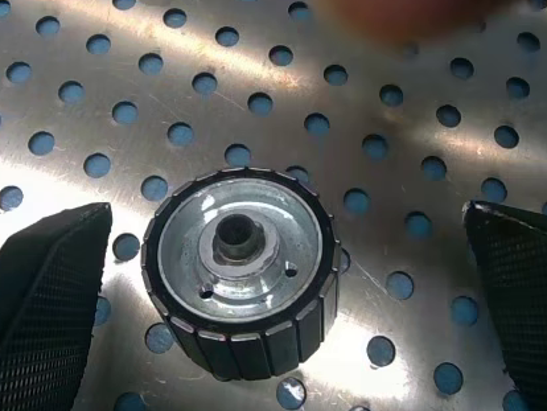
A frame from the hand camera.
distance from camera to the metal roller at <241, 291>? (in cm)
9.2 centimeters.
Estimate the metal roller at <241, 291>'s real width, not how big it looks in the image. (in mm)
35 millimeters.
